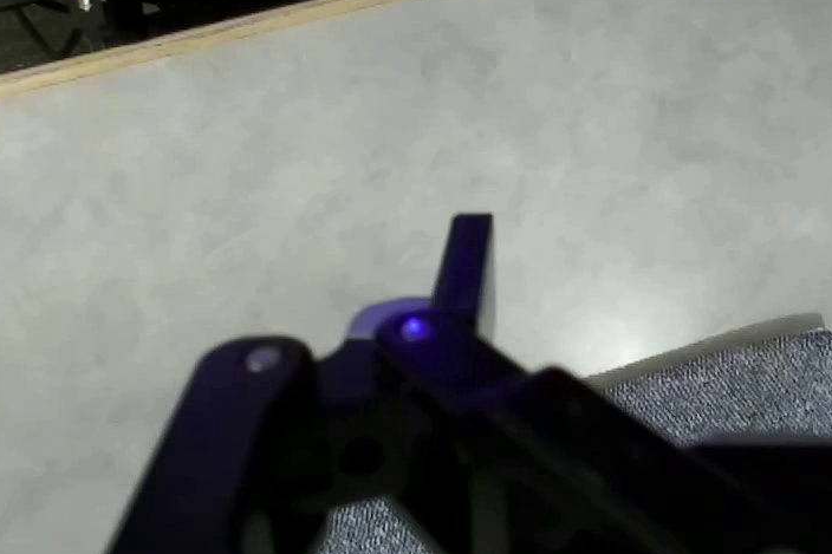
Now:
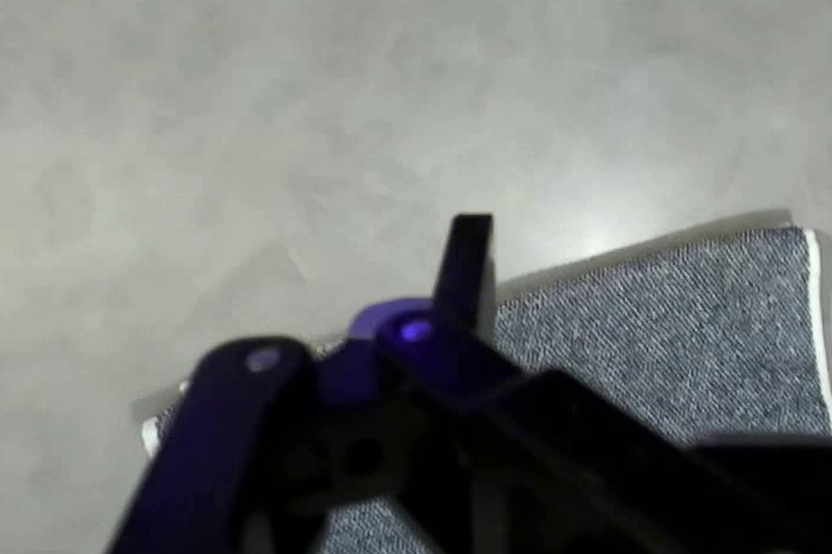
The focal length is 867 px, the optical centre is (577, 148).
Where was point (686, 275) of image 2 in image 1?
[722, 383]
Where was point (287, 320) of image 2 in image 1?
hidden
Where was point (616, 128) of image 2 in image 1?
[648, 234]
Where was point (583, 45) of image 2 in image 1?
[614, 155]
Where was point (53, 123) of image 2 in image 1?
[105, 241]
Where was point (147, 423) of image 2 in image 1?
hidden
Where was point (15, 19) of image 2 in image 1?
[75, 142]
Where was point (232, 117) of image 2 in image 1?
[277, 231]
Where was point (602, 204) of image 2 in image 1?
[635, 311]
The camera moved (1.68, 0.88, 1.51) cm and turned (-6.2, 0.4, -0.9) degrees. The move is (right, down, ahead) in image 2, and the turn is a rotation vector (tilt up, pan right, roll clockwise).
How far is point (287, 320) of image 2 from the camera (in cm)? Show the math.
In image 1: hidden, so can't triangulate
Estimated depth: about 52.4 cm
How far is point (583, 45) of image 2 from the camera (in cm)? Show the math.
In image 1: (614, 155)
Lens distortion: small
Without the rotation = (614, 155) rotated by (6.2, -0.4, 0.9) degrees = (609, 61)
Shift in x = 609 - 583 = 26 px
Pixels from centre = 609 - 577 = 32 px
Depth = (focal length * move right - pixels from centre * move ahead) / shift = (867 * 1.68 - 32 * 1.51) / 26 = (1456.56 - 48.32) / 26 = 1408.24 / 26 = 54.2 cm
